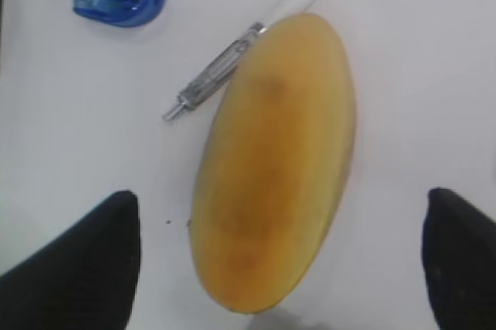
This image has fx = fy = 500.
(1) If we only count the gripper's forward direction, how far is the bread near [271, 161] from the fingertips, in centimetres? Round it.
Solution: 6
